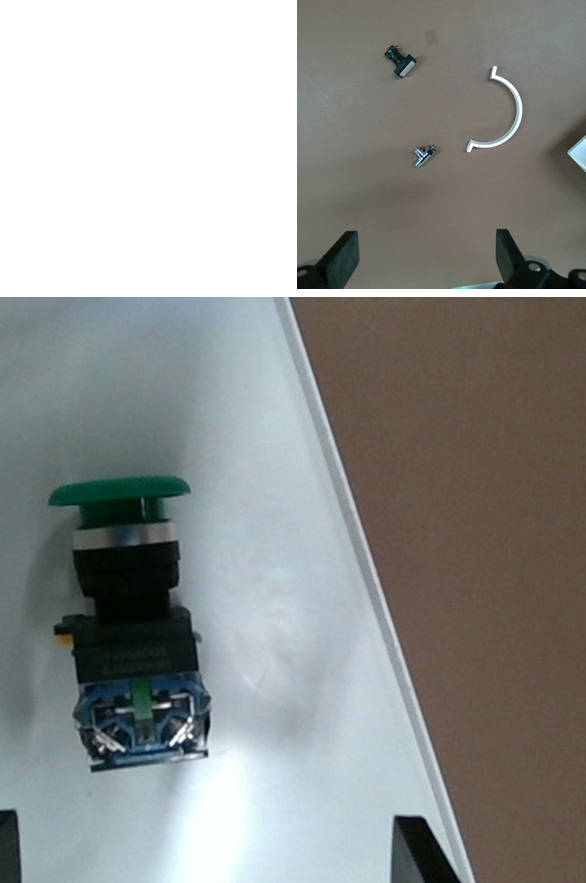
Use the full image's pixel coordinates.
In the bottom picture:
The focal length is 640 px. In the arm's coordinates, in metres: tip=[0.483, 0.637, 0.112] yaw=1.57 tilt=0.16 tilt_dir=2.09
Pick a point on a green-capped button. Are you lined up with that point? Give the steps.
Green-capped button: pixel (128, 634)
Where the gripper would land: (199, 772)
Gap right in the picture: about -0.021 m
Gap up in the picture: about 0.050 m
Picture right, in the arm's axes = (cos(yaw), sin(yaw)) = (cos(1.57), sin(1.57)) = (0.001, 1.000)
Picture up, in the arm's axes = (-sin(yaw), cos(yaw)) = (-1.000, 0.001)
Move = gap right * picture right + gap up * picture up = -0.021 * (0.001, 1.000) + 0.050 * (-1.000, 0.001) = (-0.050, -0.021) m
New position = tip + move = (0.483, 0.637) + (-0.050, -0.021) = (0.433, 0.616) m
Length of the move = sqrt((-0.050)^2 + (-0.021)^2) = 0.054 m
Lined up (within 0.02 m)? 0.054 >= 0.02, so no
